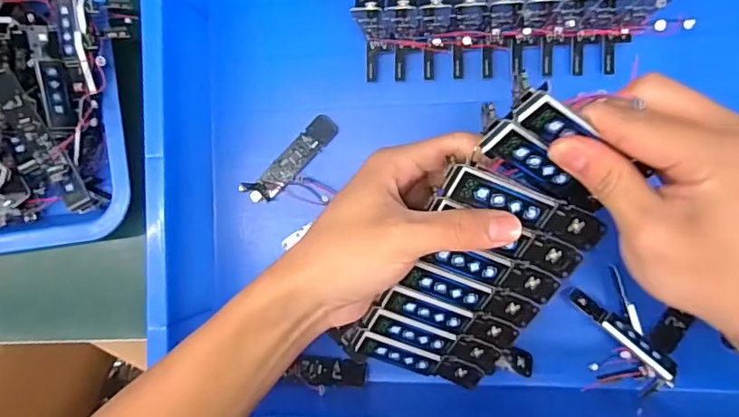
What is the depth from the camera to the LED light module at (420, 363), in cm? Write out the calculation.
Edge pixels: (358, 341), (481, 379)
Actual size across the view ~ 7.9 cm
Size in pixels = sqrt((481 - 358)**2 + (379 - 341)**2) = 129 px
Focal length ~ 530 px
Depth = focal length * actual size / size in pixels = 530 * 7.9 / 129 = 32.5 cm
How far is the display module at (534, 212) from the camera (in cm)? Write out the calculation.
Edge pixels: (446, 177), (602, 236)
Actual size across the view ~ 8.3 cm
Size in pixels = sqrt((602 - 446)**2 + (236 - 177)**2) = 167 px
Depth = focal length * actual size / size in pixels = 530 * 8.3 / 167 = 26.3 cm
